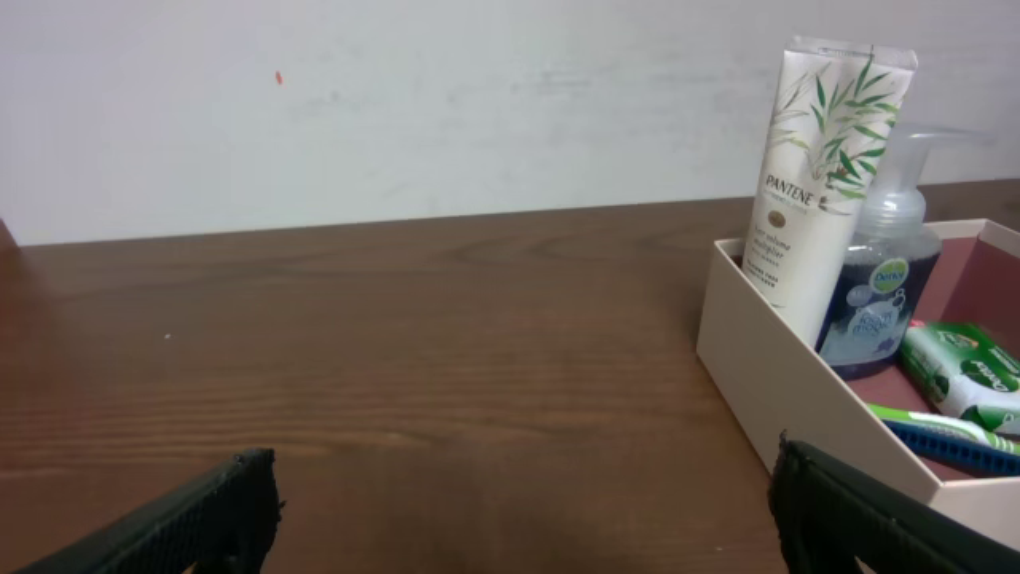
**Question:** To grasp the Pantene tube near (845,80), what opening width is needed?
**Answer:** 5.2 cm

**Question:** how long is the thing, the Pantene tube near (845,80)
**Answer:** 12.8 cm

**Question:** Could you tell me how far apart the Pantene tube near (845,80) and the box near (784,391) really are?
**Answer:** 15.1 cm

**Question:** The green packet near (965,373) and the Pantene tube near (845,80): which of them is farther from the lens?
**Answer:** the green packet

